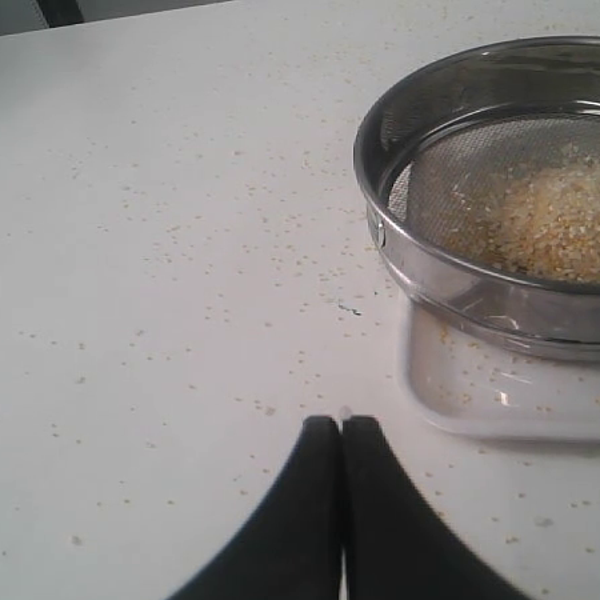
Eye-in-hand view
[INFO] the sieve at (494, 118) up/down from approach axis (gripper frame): Up 3 centimeters.
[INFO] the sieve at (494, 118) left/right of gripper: Right.
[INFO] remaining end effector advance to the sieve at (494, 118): 30 centimeters.
